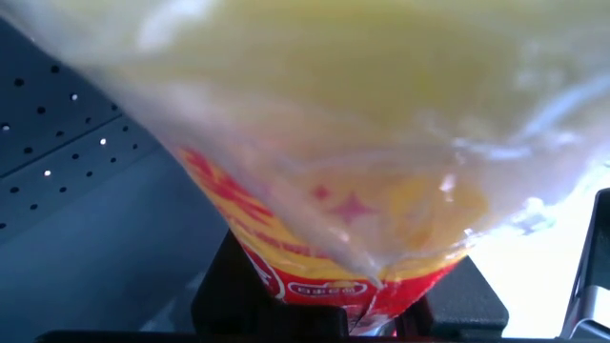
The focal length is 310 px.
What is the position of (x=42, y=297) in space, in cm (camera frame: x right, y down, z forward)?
(-20.0, 9.2, 23.4)

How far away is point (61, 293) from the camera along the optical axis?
237 mm

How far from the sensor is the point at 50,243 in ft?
0.855

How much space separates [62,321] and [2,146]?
140 mm

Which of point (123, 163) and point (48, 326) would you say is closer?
point (48, 326)

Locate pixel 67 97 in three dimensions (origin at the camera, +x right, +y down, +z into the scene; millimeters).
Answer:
(-196, -65, 253)

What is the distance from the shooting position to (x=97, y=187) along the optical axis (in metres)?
0.300

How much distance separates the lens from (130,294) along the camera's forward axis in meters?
0.239

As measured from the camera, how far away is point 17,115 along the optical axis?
23.3cm

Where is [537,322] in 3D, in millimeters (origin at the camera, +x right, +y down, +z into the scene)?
(272, 172, 361)

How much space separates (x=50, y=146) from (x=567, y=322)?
54.5 cm

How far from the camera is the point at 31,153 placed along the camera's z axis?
9.87 inches

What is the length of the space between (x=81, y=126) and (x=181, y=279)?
0.533 ft

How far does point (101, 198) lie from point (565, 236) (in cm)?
54.9

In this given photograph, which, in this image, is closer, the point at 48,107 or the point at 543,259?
the point at 48,107

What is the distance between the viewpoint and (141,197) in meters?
0.299

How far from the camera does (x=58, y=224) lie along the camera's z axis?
0.889 feet

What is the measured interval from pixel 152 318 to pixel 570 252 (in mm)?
480

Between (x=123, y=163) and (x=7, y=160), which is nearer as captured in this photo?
(x=7, y=160)

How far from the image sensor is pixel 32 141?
24.8cm
